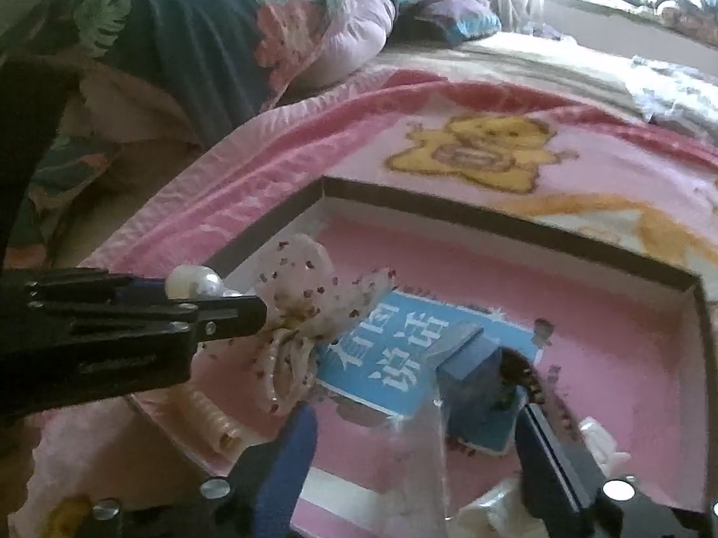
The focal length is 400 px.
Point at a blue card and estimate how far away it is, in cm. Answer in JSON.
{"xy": [401, 360], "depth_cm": 21.9}
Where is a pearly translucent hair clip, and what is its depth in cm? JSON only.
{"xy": [193, 282], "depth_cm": 16.1}
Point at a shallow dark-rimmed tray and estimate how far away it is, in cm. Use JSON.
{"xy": [482, 217], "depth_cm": 27.4}
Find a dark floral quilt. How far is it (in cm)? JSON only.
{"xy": [193, 35], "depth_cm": 31.5}
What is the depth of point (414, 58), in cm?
85.5
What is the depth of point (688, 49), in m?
1.67
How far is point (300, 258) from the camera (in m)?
0.22
